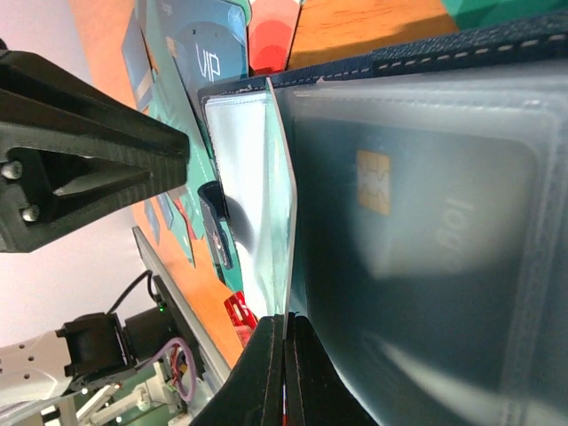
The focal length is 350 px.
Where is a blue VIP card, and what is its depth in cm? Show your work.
Pixel: (135, 53)
Opposite edges: (127, 26), (147, 105)
Size in pixels = √((147 - 127)² + (105 - 26)²) = 81 px
Real size ≈ 5.4 cm
Distance = focal length × real size / size in pixels = 350 × 5.4 / 81 = 23.3 cm
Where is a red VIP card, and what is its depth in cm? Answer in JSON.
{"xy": [272, 24], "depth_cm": 9.4}
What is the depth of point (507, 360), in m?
0.061
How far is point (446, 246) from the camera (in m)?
0.065
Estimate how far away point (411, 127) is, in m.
0.062
